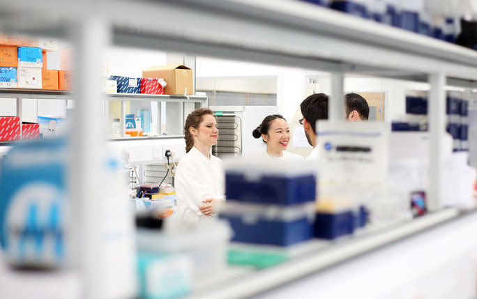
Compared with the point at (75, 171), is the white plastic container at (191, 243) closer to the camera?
no
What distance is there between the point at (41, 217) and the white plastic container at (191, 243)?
~0.24 m
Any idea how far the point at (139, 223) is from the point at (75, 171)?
~0.25 m
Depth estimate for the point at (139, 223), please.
~1.36 m
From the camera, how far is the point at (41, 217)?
~1.20 m
